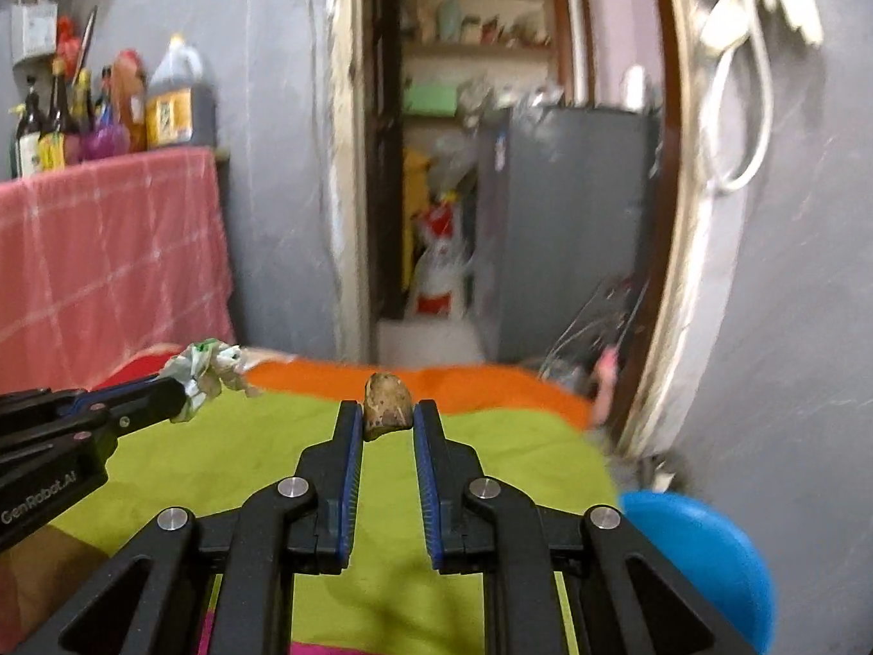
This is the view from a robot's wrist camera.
From the camera's view, is it untrue that the red-and-white sack is not to the left of the wrapper? Answer: no
If a sonar at the camera pinged, whose echo would come back first, the red-and-white sack or the wrapper? Answer: the wrapper
Which of the red-and-white sack or the wrapper has the larger y coordinate if y increases downward in the image? Answer: the wrapper
Treated as a south-up map, would the wrapper lie to the north of the red-and-white sack? Answer: yes
For a grab at the centre of this view, which way should the robot correct to get the wrapper, left or right? Answer: left
To focus on the wrapper instead of the red-and-white sack, should a photographer set the lens farther or nearer? Answer: nearer
